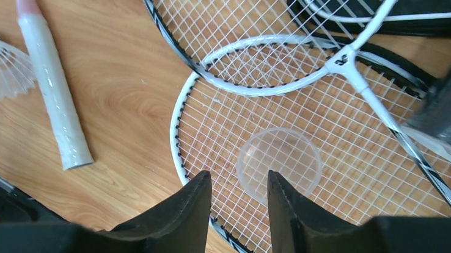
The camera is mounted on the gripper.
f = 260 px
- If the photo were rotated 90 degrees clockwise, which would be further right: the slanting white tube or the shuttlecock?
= the shuttlecock
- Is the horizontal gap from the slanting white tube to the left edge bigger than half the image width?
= no
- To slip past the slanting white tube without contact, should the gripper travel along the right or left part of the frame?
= right
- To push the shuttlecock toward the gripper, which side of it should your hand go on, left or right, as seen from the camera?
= left
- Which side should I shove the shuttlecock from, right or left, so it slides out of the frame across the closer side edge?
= right
